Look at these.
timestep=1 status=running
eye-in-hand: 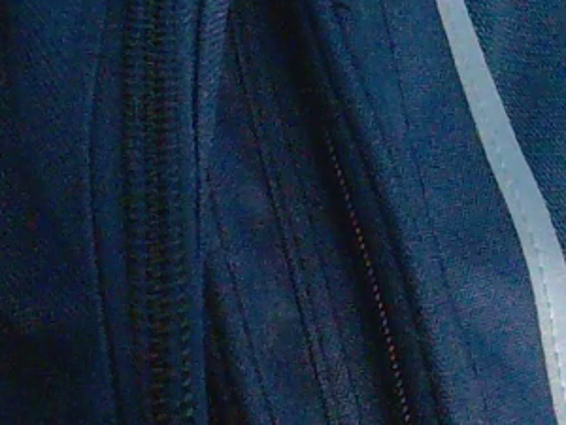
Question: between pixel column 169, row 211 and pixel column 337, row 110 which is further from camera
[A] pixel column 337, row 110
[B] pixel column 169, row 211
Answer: A

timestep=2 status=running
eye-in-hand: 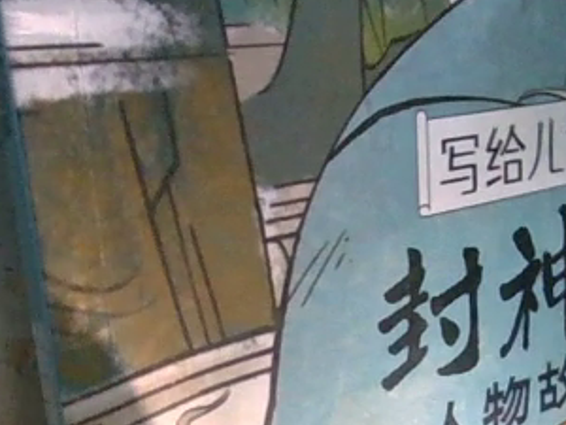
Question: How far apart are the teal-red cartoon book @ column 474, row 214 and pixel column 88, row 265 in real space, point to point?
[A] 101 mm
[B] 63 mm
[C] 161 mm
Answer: B

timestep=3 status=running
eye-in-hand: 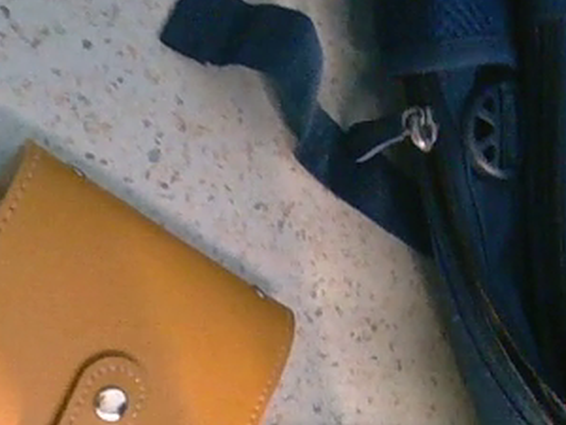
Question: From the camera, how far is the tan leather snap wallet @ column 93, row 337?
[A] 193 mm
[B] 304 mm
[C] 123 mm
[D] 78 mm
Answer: A

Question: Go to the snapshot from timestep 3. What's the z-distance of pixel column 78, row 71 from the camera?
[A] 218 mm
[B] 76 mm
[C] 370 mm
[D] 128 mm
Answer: A

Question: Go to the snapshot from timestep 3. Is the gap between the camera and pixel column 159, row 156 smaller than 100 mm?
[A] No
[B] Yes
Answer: A

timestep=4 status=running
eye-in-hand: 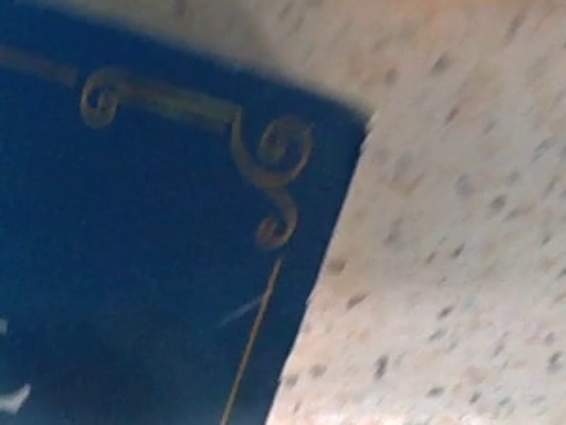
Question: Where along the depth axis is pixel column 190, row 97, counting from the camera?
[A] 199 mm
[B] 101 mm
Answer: B

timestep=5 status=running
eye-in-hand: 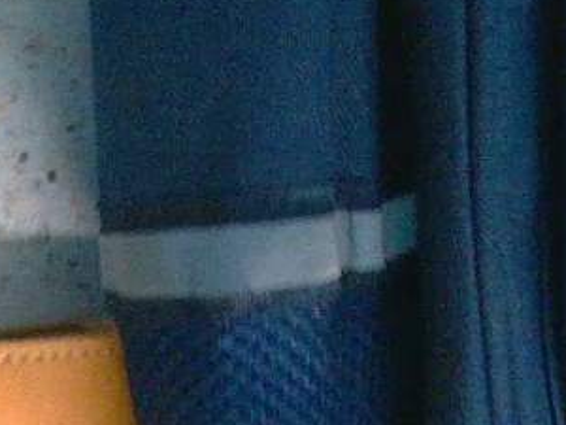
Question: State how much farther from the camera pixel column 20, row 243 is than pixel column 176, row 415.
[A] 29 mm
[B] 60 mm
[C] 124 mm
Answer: A

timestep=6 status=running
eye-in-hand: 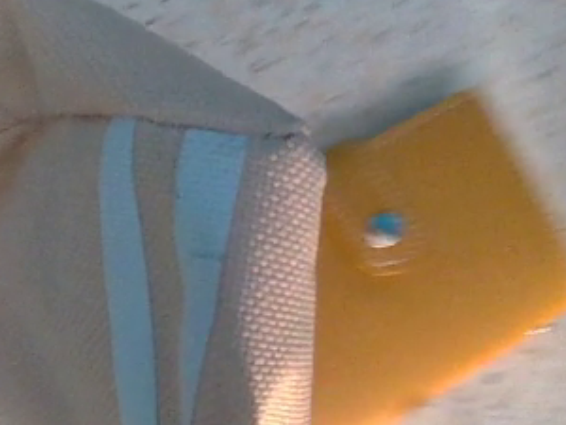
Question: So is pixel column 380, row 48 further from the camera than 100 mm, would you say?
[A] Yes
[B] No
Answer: A

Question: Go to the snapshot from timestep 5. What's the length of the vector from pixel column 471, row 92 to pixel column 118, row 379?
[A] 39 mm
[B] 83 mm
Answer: B

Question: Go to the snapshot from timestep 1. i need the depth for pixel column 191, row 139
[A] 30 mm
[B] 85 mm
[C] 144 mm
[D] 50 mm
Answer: B

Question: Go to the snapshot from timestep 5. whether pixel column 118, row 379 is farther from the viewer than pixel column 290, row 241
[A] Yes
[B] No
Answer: A

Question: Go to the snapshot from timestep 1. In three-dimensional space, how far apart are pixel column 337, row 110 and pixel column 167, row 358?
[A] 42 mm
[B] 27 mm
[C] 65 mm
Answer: C

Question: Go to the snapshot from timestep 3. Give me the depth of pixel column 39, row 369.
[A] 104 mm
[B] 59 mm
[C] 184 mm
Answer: C

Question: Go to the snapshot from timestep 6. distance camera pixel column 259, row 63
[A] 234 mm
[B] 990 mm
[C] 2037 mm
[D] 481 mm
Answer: A

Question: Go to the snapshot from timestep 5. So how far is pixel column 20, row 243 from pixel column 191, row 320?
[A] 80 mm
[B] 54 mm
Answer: B

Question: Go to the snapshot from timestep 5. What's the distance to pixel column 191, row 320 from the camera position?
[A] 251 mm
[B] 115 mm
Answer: B

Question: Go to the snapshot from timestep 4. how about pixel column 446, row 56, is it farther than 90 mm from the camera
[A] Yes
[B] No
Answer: A

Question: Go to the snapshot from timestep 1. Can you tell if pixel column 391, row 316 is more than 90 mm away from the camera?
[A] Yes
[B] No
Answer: A

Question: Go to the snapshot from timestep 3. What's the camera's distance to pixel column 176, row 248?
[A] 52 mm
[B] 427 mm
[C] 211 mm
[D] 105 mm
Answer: C

